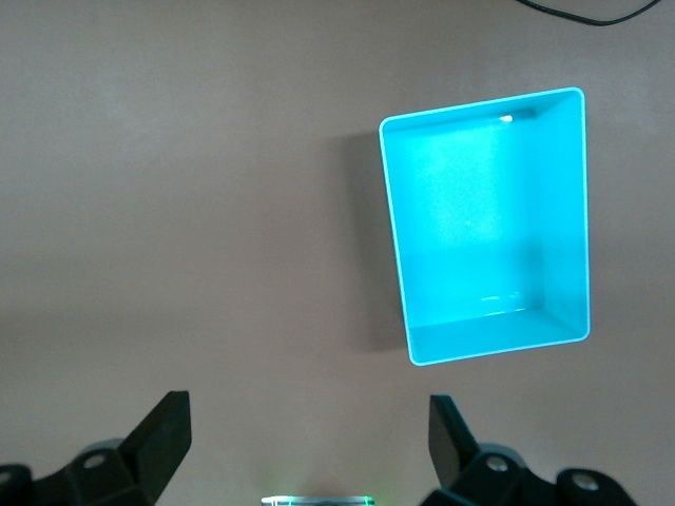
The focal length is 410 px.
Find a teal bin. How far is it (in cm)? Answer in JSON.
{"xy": [486, 176], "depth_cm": 58.6}
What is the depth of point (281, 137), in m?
0.577
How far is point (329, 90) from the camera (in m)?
0.564
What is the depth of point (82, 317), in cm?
63.2
